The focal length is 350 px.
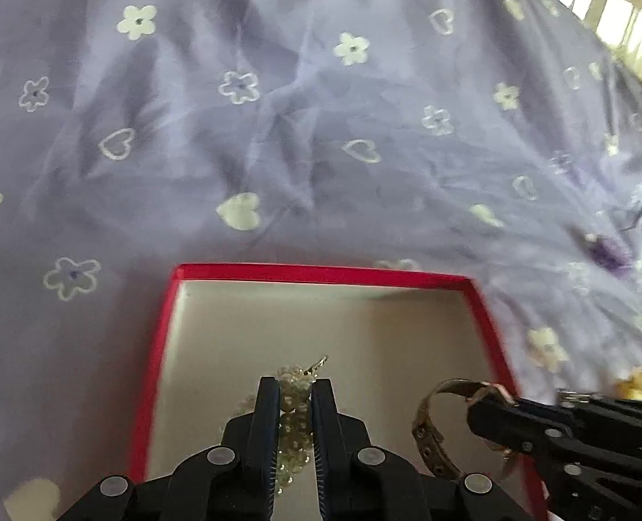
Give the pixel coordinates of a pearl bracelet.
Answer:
(290,438)

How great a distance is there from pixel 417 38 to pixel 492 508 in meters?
0.479

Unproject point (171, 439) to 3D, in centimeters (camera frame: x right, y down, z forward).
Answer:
(-7.5, 8.9, 14.8)

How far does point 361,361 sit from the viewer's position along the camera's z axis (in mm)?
209

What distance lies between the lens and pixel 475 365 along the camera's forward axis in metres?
0.213

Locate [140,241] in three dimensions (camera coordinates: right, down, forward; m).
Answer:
(-0.133, -0.017, 0.236)

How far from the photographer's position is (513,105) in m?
0.426

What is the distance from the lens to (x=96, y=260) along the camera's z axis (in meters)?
0.211

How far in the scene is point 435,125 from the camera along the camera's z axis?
408 millimetres

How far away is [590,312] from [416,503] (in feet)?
1.176

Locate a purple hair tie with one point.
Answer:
[605, 253]

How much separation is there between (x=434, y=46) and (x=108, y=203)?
1.395ft

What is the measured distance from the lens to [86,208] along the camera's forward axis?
0.783ft

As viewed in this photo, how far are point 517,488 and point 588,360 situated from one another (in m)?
0.171

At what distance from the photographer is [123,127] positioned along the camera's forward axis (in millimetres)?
285

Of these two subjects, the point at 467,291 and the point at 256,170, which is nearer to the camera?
the point at 467,291

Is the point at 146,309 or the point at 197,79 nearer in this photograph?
the point at 146,309

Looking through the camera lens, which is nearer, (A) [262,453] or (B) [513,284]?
(A) [262,453]

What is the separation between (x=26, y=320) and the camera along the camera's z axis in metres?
0.164
